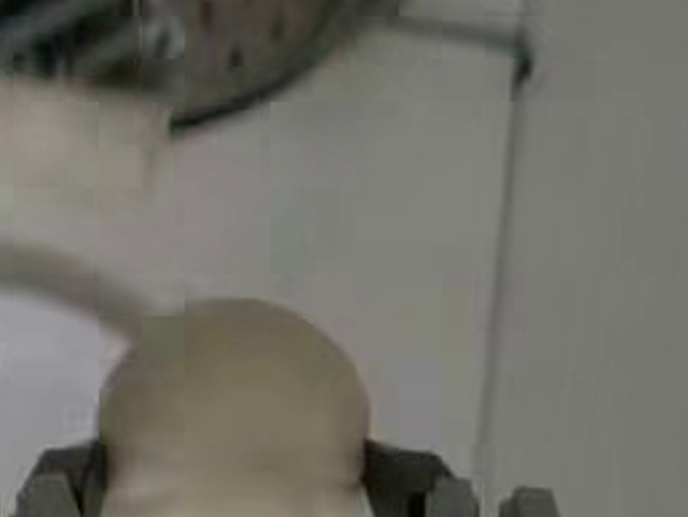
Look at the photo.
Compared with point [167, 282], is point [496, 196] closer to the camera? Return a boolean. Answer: false
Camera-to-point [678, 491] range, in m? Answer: 0.452 meters
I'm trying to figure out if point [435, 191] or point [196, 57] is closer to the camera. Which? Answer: point [196, 57]
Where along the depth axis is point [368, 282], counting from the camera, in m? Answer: 0.556 meters
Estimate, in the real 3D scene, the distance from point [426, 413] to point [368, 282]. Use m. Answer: 0.092 meters
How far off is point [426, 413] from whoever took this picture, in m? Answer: 0.570 meters
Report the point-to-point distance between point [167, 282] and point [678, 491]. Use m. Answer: 0.282 meters
